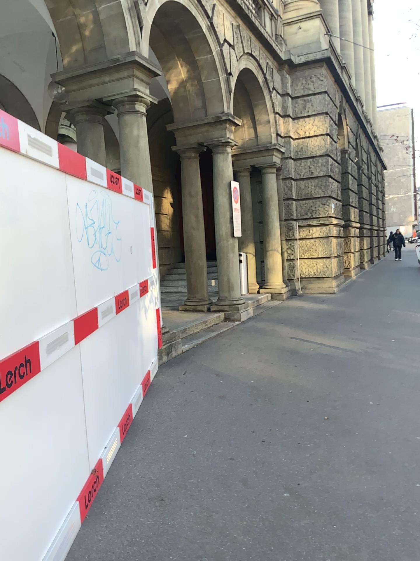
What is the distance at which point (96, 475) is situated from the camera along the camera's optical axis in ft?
9.16

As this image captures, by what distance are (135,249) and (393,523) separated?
2.98 m

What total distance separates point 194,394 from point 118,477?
64.6 inches

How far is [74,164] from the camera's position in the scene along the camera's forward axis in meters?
2.82

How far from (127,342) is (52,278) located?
1758mm

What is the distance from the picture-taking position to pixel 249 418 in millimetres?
3955

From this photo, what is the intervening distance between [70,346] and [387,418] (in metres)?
2.69

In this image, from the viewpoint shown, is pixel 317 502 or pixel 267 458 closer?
pixel 317 502

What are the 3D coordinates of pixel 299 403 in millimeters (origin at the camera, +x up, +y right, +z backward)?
(-1176, 828, -4242)

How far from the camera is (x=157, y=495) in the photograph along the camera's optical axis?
2.84 m

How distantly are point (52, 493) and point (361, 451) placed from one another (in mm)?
2122

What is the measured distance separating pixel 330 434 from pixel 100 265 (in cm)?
216

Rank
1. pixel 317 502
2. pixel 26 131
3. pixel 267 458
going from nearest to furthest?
pixel 26 131
pixel 317 502
pixel 267 458

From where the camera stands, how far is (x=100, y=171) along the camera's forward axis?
11.2ft

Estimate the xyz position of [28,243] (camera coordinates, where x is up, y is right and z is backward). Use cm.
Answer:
(14, -82, -210)

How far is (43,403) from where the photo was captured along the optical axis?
2.19 meters

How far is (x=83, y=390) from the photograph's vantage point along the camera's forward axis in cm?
279

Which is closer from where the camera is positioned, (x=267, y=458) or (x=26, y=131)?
(x=26, y=131)

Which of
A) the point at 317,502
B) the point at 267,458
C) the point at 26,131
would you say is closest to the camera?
the point at 26,131

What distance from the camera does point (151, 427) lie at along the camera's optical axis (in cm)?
387

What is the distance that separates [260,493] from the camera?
2.82 meters

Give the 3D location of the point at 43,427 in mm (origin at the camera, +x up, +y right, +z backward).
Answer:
(-715, -774, -2174)
